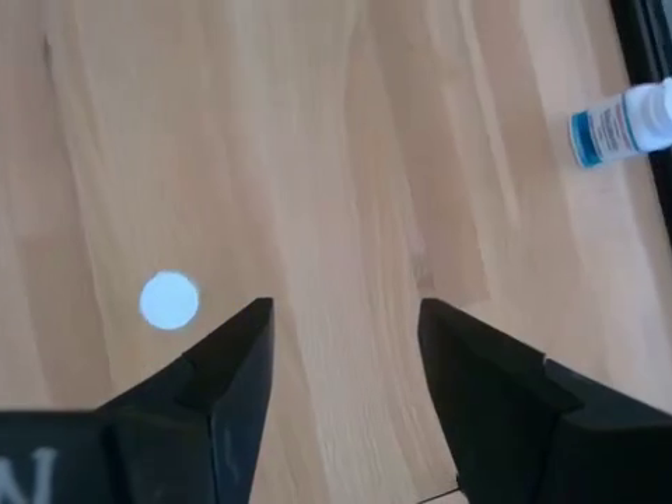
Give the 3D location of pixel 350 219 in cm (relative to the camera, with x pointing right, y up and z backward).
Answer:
(0.9, 2.1, -30.0)

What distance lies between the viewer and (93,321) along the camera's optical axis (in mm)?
289

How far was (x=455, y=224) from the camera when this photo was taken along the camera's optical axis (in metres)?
0.38

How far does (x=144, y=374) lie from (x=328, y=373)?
0.360ft

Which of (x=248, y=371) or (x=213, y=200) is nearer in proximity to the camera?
(x=248, y=371)

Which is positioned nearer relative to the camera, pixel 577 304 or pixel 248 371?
pixel 248 371

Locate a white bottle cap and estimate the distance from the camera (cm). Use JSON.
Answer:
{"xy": [170, 300], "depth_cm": 20.5}

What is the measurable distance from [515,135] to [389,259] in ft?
0.60

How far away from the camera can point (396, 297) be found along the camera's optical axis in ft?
1.00

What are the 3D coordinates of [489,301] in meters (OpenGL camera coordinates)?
(0.123, -0.040, -0.380)

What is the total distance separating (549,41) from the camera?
418 mm

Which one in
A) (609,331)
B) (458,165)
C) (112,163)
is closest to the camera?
(112,163)

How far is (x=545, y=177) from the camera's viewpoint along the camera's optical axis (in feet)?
1.33

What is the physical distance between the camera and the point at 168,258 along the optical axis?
264 mm

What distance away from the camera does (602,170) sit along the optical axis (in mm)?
424

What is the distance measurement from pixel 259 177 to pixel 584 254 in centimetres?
29.5

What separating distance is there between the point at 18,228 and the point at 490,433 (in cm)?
31.1

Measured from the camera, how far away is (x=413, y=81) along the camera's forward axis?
1.227 ft
